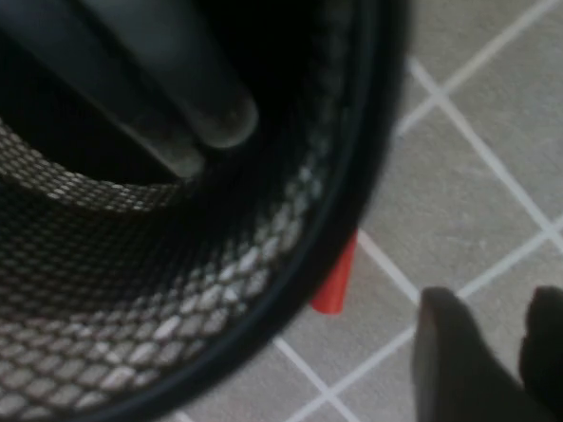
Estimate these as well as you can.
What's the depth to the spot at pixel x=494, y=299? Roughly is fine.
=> around 170 millimeters
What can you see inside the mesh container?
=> Grey, rod-like objects with rounded ends are inside the mesh container.
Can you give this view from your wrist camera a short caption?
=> A dark mesh container holding grey rods looms over a grey tiled surface, with a small red object partly hidden behind its rim.
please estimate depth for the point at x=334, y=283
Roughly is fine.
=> around 166 millimeters
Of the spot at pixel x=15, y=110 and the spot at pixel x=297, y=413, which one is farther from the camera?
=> the spot at pixel x=297, y=413
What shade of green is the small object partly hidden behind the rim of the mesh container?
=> It isn't green; the small object peeking out from behind the rim is red.
